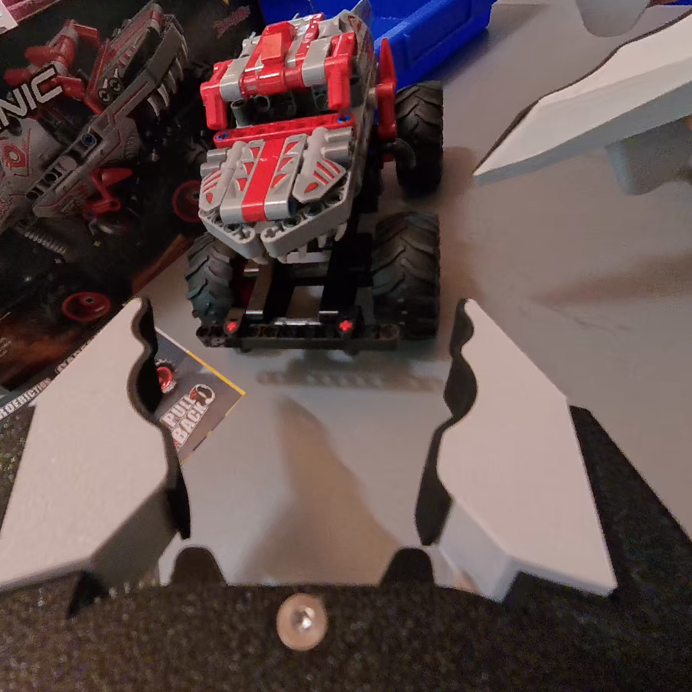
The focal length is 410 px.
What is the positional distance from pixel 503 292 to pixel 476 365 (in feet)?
0.395

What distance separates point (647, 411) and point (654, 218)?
0.109 m

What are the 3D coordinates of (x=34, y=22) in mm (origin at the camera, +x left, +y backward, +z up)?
(138, -166, 143)

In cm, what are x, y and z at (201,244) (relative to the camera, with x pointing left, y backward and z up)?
(6.9, -18.7, 4.8)

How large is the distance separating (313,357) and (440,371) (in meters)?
0.061

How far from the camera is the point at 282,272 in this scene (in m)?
0.189

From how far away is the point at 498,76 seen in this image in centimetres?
32.7

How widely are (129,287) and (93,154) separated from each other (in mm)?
82

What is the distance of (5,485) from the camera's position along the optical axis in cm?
6.5

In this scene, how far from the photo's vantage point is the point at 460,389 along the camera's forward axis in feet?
0.340

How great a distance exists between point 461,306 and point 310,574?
0.360 ft

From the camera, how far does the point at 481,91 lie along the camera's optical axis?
0.320 meters

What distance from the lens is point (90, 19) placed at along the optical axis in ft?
0.594

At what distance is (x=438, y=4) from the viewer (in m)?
0.299

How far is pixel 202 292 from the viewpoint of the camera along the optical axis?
18.4 centimetres

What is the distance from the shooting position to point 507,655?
0.165 ft

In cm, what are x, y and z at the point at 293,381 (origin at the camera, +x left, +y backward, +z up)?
(2.7, -20.2, -1.7)

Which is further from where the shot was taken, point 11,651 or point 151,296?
point 151,296

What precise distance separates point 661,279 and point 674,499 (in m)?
0.099

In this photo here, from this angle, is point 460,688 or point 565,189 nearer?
point 460,688
